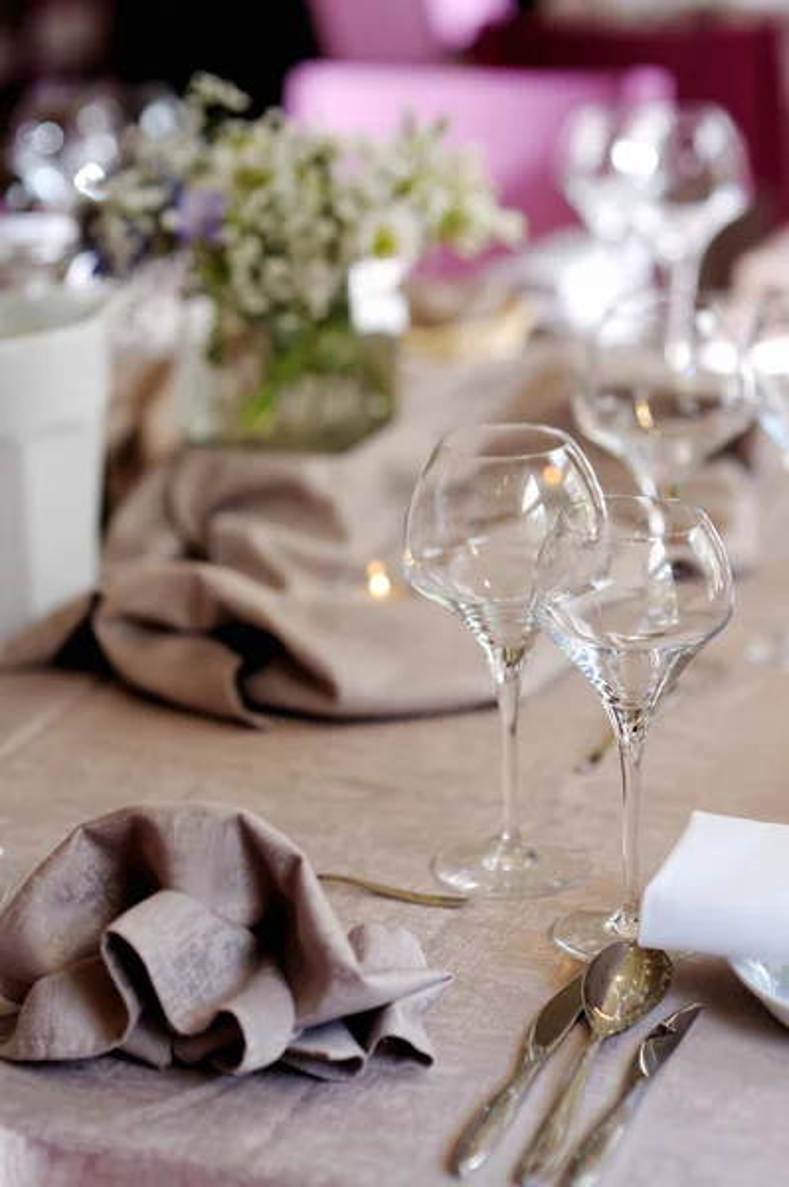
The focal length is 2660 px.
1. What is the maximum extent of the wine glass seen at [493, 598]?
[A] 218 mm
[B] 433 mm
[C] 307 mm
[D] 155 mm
[A]
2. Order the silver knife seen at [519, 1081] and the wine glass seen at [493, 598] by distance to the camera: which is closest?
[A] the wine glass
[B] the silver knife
[B]
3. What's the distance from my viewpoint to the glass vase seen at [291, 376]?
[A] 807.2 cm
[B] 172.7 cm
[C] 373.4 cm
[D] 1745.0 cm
[B]
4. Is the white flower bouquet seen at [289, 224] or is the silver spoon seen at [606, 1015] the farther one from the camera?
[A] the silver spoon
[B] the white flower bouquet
[B]
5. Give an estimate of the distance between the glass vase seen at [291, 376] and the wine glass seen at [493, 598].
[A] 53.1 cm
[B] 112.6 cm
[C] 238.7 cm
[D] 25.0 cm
[A]
